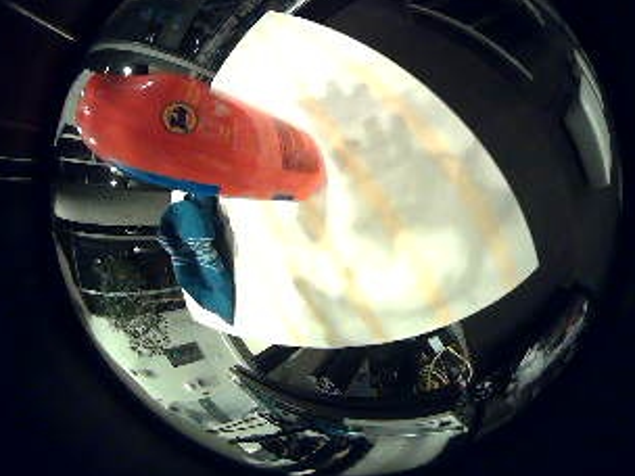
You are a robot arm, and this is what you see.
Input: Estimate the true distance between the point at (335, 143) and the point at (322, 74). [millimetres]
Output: Somewhere around 112 mm.
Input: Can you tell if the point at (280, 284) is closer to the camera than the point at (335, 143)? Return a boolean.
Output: false
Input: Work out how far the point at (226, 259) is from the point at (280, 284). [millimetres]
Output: 164 mm or so.
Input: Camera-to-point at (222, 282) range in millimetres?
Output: Depth: 286 mm.
